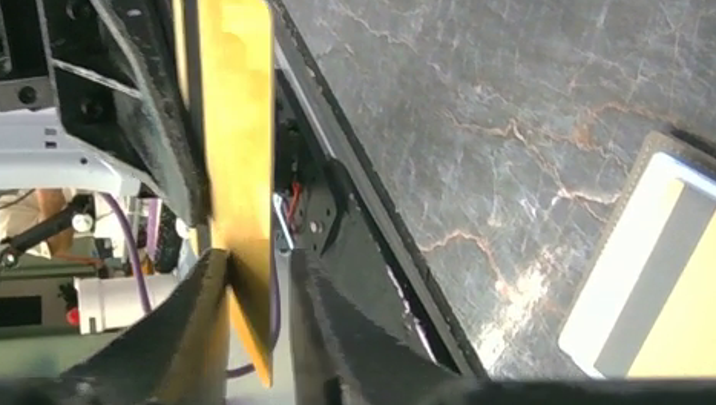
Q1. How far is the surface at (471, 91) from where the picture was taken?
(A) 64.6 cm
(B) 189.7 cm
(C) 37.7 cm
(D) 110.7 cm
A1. C

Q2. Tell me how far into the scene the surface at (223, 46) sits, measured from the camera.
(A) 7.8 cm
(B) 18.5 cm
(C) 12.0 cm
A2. C

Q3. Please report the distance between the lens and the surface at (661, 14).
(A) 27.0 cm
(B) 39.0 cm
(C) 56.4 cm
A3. A

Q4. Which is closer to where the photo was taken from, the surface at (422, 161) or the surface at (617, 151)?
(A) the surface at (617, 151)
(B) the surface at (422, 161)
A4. A

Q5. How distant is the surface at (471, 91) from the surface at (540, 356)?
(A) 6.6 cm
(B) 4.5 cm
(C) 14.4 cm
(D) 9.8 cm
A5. C

